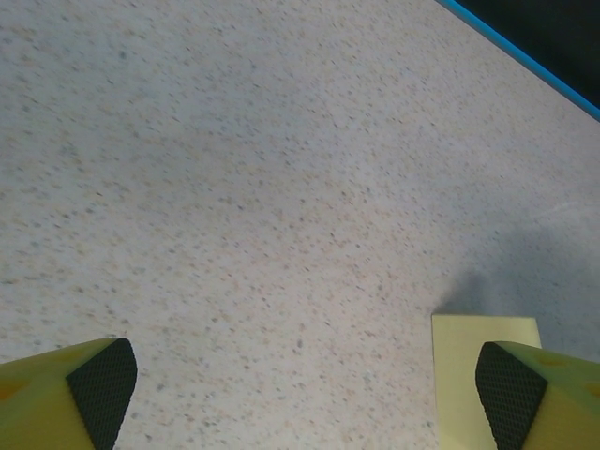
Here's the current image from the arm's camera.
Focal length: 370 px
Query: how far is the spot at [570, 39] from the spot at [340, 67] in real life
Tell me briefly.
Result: About 0.380 m.
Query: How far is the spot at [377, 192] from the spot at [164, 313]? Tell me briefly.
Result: About 0.199 m apart.
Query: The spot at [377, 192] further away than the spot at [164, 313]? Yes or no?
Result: yes
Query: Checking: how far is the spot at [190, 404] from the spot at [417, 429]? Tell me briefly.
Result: ~0.184 m
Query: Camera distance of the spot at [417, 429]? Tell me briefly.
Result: It's 0.290 m away.
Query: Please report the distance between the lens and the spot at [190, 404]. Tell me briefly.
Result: Its depth is about 0.220 m.
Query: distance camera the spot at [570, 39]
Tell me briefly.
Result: 0.490 m, roughly.
